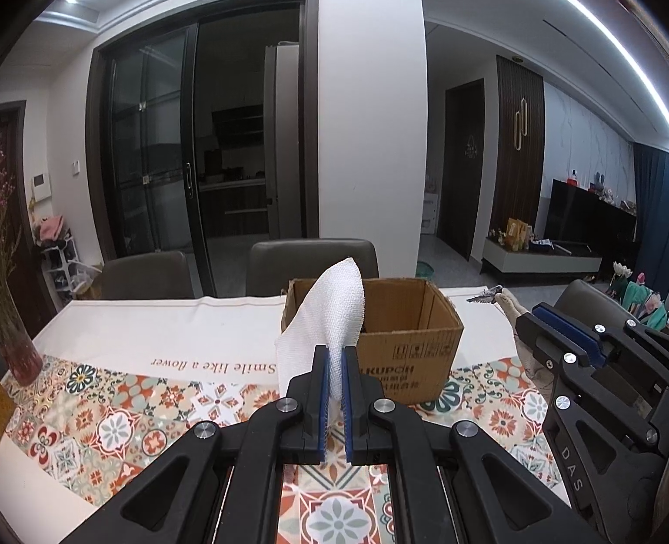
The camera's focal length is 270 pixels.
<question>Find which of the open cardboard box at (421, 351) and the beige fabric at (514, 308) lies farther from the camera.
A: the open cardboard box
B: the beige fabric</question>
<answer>A</answer>
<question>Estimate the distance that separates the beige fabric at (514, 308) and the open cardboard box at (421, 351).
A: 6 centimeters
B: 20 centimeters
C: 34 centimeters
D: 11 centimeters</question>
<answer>B</answer>
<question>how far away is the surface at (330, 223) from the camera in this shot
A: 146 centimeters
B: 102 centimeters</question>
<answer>A</answer>
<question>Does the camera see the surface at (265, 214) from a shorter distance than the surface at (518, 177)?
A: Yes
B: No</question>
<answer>B</answer>
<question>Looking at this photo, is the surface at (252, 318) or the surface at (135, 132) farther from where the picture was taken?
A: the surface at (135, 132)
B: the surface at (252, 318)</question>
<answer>A</answer>
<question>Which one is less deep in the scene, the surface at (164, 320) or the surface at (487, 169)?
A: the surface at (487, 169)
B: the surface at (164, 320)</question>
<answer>B</answer>
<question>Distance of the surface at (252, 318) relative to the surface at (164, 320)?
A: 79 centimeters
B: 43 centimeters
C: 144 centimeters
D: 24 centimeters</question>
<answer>D</answer>
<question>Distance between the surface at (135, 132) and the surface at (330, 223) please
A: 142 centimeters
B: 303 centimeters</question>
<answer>A</answer>
